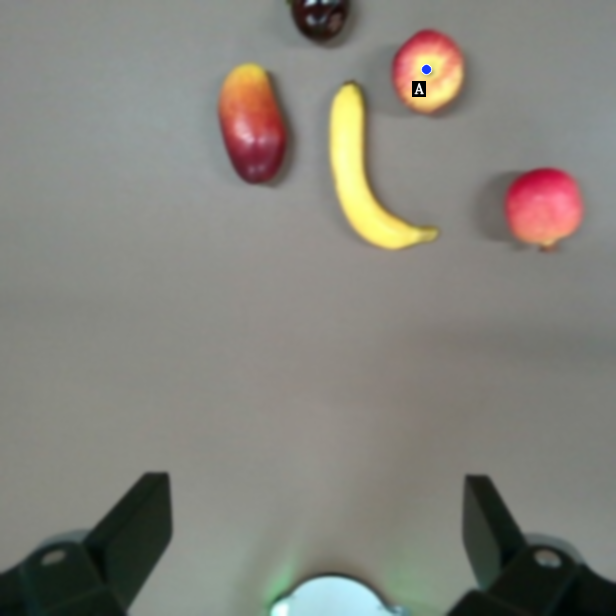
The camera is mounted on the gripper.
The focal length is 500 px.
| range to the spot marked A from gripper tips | 439 mm |
